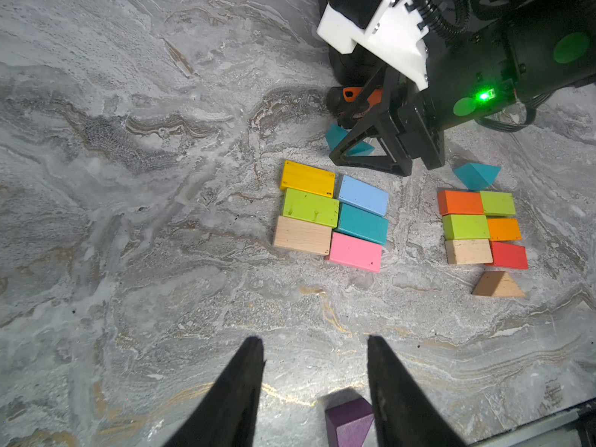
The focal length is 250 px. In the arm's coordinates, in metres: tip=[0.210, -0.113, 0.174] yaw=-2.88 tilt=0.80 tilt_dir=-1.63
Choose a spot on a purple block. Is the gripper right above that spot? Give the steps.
Purple block: at (350, 417)
Where the gripper would land: (263, 312)
Offset right in the image ≈ 0.079 m
Offset up in the image ≈ -0.084 m
Image right, in the arm's axes = (cos(yaw), sin(yaw)) = (cos(-2.88), sin(-2.88)) = (-0.966, -0.259)
Image up, in the arm's axes = (-sin(yaw), cos(yaw)) = (0.259, -0.966)
Move = offset right × image right + offset up × image up = 0.079 × (-0.966, -0.259) + (-0.084) × (0.259, -0.966) = (-0.098, 0.061) m
Target = tip + move = (0.210, -0.113) + (-0.098, 0.061) = (0.112, -0.052) m
Distance to move = √((-0.098)² + 0.061²) = 0.115 m
Lined up (within 0.02 m)? 0.115 ≥ 0.02, so no
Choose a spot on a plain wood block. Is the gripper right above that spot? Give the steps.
Plain wood block: at (302, 236)
Where the gripper would land: (263, 312)
Offset right in the image ≈ 0.035 m
Offset up in the image ≈ 0.069 m
Image right, in the arm's axes = (cos(yaw), sin(yaw)) = (cos(-2.88), sin(-2.88)) = (-0.966, -0.259)
Image up, in the arm's axes = (-sin(yaw), cos(yaw)) = (0.259, -0.966)
Move = offset right × image right + offset up × image up = 0.035 × (-0.966, -0.259) + 0.069 × (0.259, -0.966) = (-0.016, -0.076) m
Target = tip + move = (0.210, -0.113) + (-0.016, -0.076) = (0.194, -0.189) m
Distance to move = √((-0.016)² + (-0.076)²) = 0.078 m
Lined up (within 0.02 m)? 0.078 ≥ 0.02, so no
